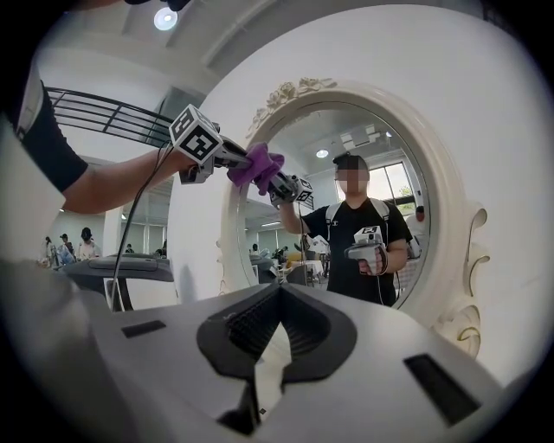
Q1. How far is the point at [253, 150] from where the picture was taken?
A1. Approx. 30.7 cm.

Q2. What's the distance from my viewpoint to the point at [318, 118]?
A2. Approx. 405.7 cm.

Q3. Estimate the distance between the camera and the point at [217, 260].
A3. Approx. 40.2 cm.

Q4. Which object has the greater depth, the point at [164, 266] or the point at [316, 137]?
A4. The point at [316, 137].

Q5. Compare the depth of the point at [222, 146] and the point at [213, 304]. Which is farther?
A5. The point at [222, 146].

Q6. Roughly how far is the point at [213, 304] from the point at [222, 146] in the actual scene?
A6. Approx. 29.6 cm.

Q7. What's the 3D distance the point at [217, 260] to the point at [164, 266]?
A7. Approx. 48.9 cm.

